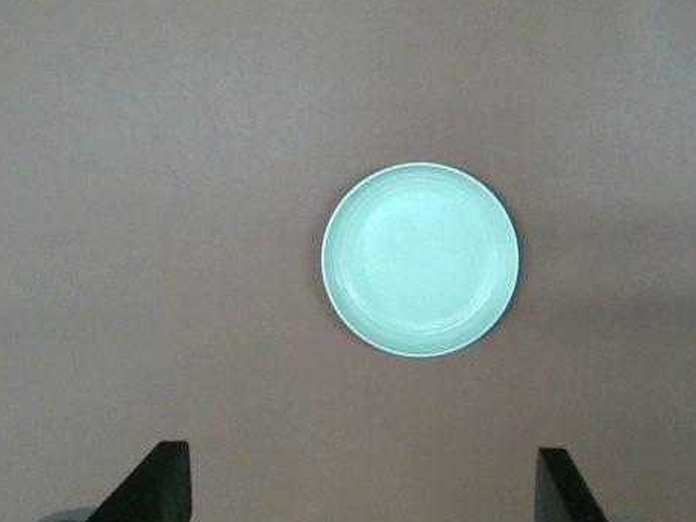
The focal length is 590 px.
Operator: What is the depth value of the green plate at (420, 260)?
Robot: 615 mm, roughly.
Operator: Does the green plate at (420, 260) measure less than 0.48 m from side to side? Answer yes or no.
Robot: yes
